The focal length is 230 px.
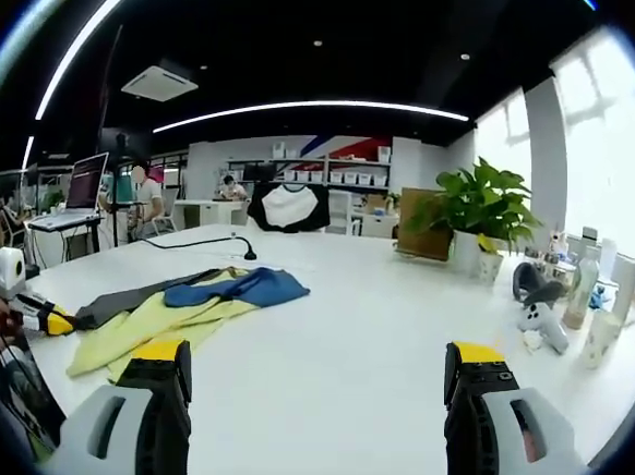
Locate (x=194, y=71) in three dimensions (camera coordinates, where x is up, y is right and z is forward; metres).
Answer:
(2.215, -1.624, 2.130)

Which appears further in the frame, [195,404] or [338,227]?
[338,227]

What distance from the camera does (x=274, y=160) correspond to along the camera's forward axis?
536.1 cm

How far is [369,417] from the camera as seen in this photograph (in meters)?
0.161

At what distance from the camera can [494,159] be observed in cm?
259.1

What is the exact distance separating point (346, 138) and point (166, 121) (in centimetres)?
422.9

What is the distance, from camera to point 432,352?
25.8cm

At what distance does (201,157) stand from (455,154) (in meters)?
6.679

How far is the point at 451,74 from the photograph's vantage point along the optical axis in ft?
6.736

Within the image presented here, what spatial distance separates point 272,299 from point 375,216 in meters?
2.657

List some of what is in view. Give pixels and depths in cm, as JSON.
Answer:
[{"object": "black-and-white shirt", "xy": [288, 207], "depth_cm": 127.6}, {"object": "garment", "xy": [163, 316], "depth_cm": 27.5}, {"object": "potted plant", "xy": [468, 226], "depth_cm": 49.2}]

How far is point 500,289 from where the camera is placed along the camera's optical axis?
47.1 centimetres

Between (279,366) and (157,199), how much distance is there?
99.60 inches

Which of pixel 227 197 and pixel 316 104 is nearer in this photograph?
pixel 316 104

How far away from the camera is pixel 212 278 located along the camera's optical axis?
46.4cm

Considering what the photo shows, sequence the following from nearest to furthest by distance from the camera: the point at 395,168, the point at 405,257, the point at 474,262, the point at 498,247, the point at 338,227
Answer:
the point at 498,247
the point at 474,262
the point at 405,257
the point at 338,227
the point at 395,168

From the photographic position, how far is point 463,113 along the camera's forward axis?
303.5 cm

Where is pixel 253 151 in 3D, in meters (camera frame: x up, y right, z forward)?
(2.254, -1.674, 5.604)
